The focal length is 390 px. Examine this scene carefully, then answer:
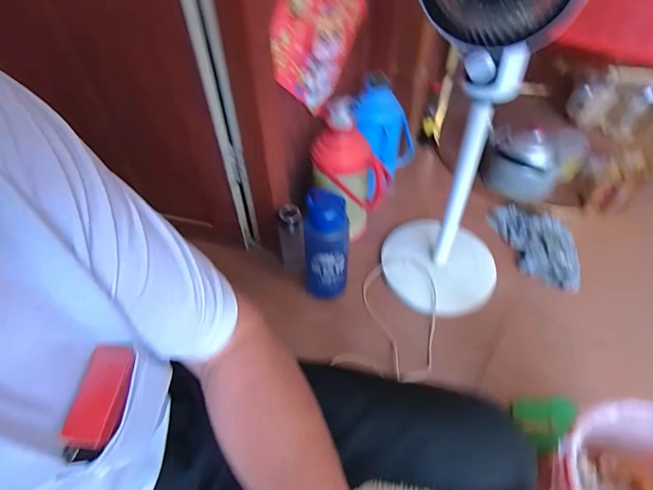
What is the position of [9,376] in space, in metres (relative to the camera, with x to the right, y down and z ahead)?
(-0.163, 0.068, 0.201)

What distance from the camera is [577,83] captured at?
1.434 m

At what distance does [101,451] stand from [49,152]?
0.173 metres

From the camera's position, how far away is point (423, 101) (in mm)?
1236

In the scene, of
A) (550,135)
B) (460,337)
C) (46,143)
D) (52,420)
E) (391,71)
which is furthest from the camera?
(550,135)

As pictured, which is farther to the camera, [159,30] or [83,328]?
[159,30]

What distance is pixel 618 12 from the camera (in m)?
1.013

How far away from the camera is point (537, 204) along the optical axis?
1199 mm

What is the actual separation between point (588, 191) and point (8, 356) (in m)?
1.394

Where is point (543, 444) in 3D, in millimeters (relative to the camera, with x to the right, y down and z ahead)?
(406, 374, 733)

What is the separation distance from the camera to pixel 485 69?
0.610 metres

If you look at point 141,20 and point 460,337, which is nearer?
point 141,20

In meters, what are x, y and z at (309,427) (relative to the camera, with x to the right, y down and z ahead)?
(-0.013, 0.139, 0.299)

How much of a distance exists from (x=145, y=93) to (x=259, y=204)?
401 mm

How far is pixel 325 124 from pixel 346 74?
1.081ft

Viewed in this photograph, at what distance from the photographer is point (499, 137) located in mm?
1187

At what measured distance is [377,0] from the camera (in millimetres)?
946

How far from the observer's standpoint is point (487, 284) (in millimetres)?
985

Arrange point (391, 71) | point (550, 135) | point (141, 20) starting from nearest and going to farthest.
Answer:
point (141, 20), point (391, 71), point (550, 135)

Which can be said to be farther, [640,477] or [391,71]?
[391,71]

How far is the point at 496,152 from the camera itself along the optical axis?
46.69 inches

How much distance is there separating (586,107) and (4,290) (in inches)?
71.89

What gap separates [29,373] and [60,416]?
0.036 meters
